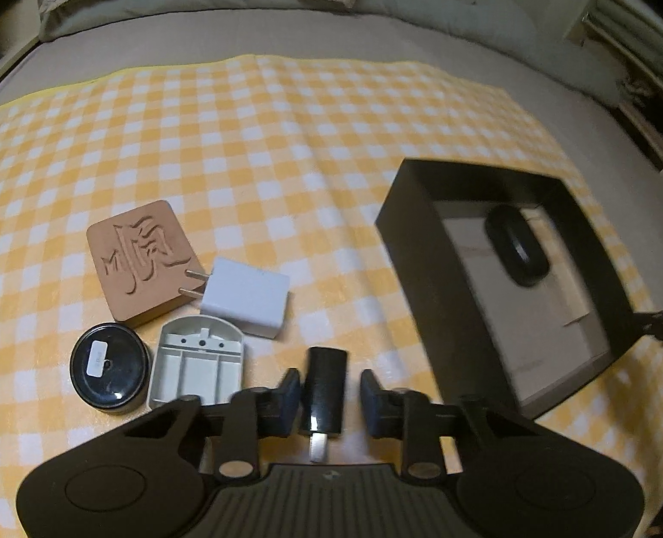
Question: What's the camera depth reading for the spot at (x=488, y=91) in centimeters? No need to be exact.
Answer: 50 cm.

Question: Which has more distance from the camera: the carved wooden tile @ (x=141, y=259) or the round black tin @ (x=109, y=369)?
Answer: The carved wooden tile.

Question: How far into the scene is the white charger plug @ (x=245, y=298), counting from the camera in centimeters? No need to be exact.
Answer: 17 cm.

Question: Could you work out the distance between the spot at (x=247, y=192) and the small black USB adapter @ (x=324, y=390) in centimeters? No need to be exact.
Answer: 17 cm.

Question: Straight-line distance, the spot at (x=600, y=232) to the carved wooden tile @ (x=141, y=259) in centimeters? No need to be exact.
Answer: 57 cm.

